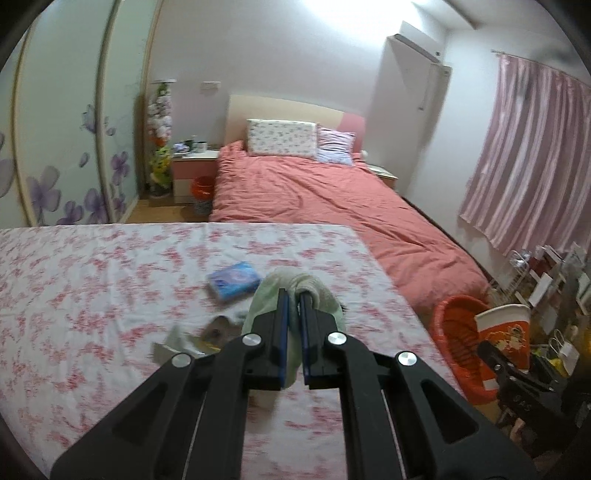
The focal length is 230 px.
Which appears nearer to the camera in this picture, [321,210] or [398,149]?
[321,210]

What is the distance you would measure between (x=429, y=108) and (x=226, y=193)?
9.577ft

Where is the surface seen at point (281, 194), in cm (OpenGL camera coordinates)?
(-7.4, 26.9, -128.5)

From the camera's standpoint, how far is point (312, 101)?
200.7 cm

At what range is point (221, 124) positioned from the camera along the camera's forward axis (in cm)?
191.2

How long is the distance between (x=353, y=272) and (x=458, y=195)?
2687 mm

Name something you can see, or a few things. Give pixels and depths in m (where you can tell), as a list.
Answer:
- basket (456,340): 0.467 m
- floral sheet (92,295)
- pale green sock (296,286): 0.113 m

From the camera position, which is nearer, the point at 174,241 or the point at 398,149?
the point at 174,241

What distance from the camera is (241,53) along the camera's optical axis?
5.023 feet

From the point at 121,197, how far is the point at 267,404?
6.413 ft

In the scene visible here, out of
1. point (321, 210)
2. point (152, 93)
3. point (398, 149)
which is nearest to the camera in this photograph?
point (321, 210)

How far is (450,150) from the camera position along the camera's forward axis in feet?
7.354

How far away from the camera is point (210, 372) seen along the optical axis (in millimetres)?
65

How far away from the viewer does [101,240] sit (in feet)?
1.139

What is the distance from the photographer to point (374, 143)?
247.2 cm

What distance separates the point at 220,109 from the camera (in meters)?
1.824

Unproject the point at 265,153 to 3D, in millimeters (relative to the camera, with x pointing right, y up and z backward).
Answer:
(-253, 778, -1881)

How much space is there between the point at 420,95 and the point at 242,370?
3.331m
